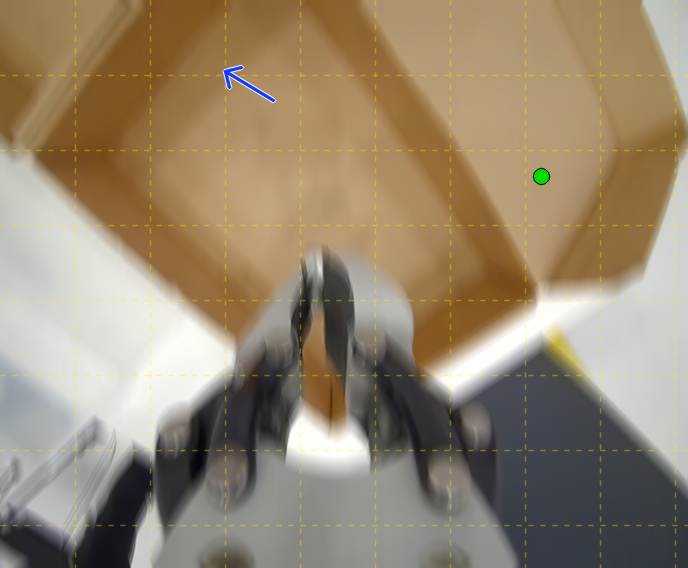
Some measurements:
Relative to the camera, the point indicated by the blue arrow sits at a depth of 215 millimeters.
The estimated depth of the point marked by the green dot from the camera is 216 millimeters.
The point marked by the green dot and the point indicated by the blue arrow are 256 millimeters apart.
